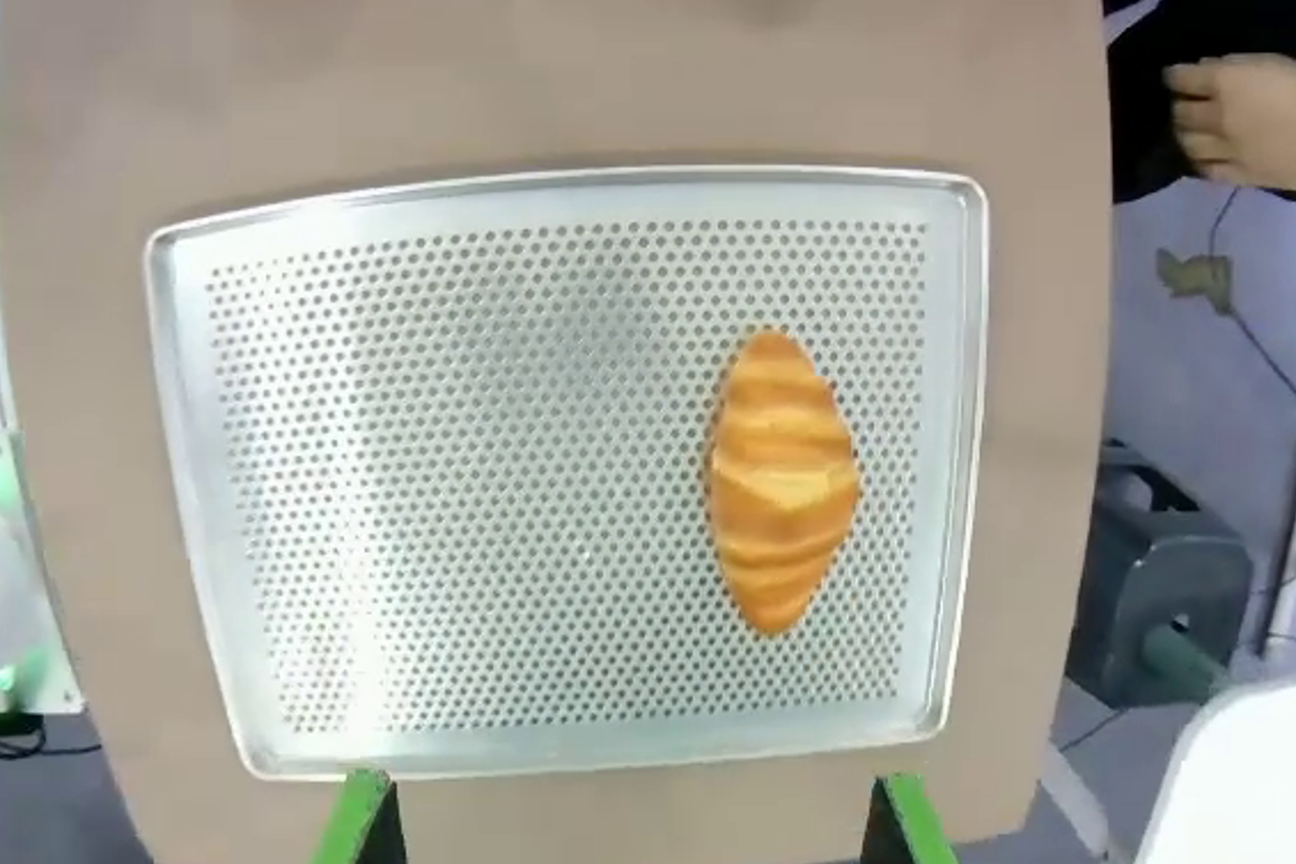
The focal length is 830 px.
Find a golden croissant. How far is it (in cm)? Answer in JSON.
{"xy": [781, 470], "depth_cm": 35.5}
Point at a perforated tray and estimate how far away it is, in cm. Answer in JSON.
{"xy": [439, 393], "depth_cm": 38.1}
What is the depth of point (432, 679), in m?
0.435
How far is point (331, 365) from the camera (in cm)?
37.3
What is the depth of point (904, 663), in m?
0.446
